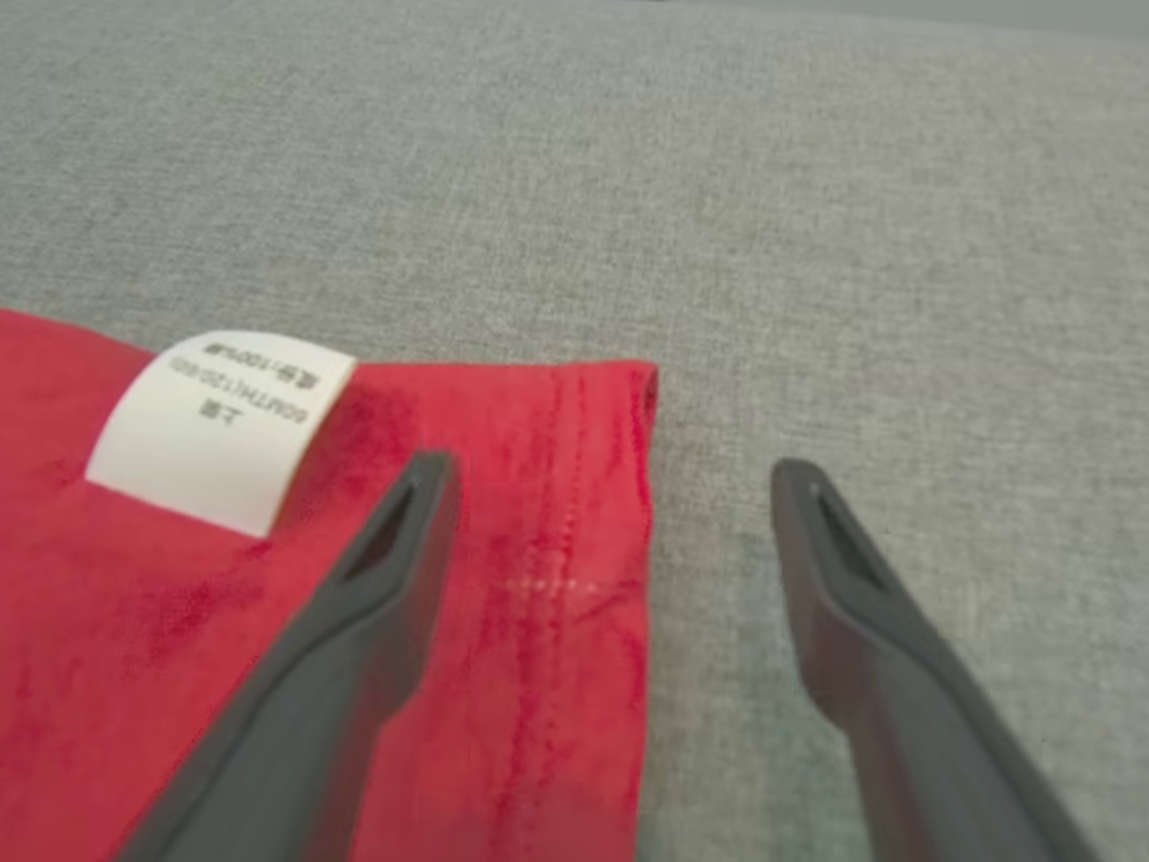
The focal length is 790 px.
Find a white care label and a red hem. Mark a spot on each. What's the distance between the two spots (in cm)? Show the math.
White care label: pixel (219, 427), depth ≈ 10.7 cm
Red hem: pixel (562, 543), depth ≈ 11.6 cm
Difference in the image plane ≈ 4.9 cm
Depth difference = 11.6 - 10.7 = 0.9 cm
Distance = √(difference in the image plane² + depth difference²) = √(4.9² + 0.9²) = 5.0 cm
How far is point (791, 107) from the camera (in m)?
0.186
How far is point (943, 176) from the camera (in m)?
0.169
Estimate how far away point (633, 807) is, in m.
0.098
